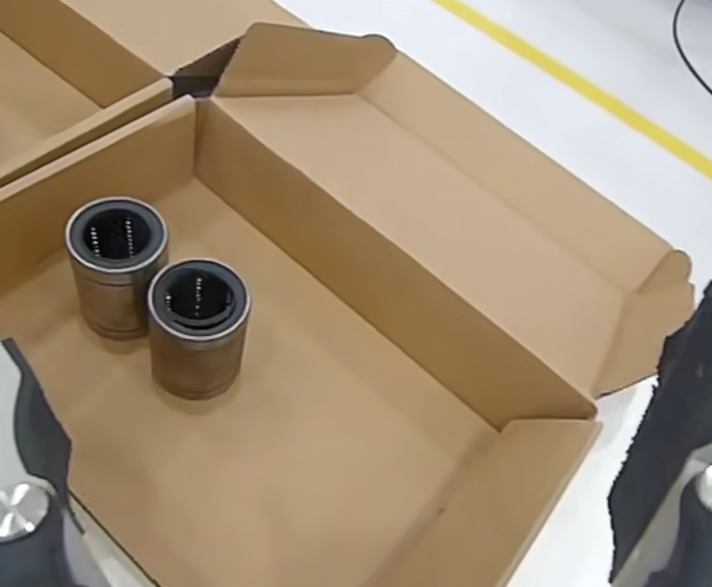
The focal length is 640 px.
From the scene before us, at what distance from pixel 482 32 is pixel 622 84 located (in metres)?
0.47

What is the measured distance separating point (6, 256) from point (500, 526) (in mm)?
316

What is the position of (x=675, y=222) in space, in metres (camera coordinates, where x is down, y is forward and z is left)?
(-0.182, 1.575, -0.809)

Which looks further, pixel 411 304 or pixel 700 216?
pixel 700 216

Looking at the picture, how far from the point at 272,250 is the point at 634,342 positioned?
0.837 feet

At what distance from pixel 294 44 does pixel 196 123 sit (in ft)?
0.33

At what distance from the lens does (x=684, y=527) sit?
0.08 m

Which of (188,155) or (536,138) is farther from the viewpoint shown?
(536,138)

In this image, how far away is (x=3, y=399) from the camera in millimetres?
100

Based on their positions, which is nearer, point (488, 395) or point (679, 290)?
point (488, 395)

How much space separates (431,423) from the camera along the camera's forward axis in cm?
40.3

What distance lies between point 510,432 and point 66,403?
0.847 ft

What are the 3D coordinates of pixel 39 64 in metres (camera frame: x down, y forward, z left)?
(-0.177, 0.503, 0.246)

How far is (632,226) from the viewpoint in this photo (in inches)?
21.51

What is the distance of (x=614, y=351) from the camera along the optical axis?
421 mm

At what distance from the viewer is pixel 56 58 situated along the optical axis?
19.32 inches

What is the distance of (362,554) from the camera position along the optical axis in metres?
0.35

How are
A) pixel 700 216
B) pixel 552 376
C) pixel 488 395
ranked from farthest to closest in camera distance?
pixel 700 216
pixel 488 395
pixel 552 376

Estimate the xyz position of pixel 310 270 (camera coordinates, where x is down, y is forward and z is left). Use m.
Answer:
(-0.016, 0.448, 0.033)

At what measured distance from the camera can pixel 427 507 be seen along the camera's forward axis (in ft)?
1.22

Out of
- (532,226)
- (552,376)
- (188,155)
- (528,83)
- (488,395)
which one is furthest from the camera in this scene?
(528,83)

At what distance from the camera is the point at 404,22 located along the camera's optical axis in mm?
1812

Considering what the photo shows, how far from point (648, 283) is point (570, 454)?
0.25 metres
